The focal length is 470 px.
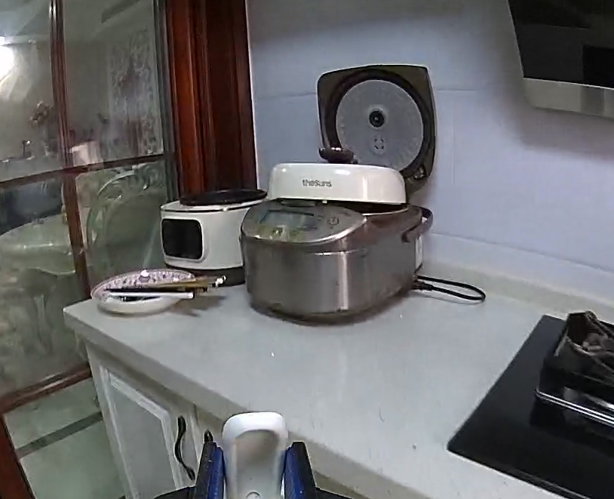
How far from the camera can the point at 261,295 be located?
0.767 metres

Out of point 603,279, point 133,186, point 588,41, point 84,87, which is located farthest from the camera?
point 133,186

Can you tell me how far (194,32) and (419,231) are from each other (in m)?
0.818

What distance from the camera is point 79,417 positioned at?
1059 mm

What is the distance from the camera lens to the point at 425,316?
77.0 centimetres

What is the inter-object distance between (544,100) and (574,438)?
0.536 meters

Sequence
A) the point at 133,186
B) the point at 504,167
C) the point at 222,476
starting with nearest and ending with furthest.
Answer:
the point at 222,476 → the point at 504,167 → the point at 133,186

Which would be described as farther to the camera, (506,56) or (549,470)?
(506,56)

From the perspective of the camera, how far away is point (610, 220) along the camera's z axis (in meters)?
0.718

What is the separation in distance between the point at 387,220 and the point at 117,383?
578 millimetres

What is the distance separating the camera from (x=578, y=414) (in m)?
0.459

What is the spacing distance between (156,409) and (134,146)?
0.694m

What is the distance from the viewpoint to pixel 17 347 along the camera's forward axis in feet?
2.967

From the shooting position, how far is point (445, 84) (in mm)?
874

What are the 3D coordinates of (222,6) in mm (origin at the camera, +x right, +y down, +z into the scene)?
(-204, -675, 1137)

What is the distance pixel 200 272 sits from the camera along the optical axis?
0.901m

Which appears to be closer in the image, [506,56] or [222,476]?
[222,476]

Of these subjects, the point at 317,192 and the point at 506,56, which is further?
the point at 506,56

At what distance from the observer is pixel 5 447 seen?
0.846 meters

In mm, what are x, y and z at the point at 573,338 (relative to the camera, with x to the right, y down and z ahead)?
(364, 100, 548)

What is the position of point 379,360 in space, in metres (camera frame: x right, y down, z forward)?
(0.099, 0.147, 0.615)

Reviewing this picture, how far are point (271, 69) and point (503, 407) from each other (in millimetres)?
971

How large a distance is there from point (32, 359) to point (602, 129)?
129.4cm
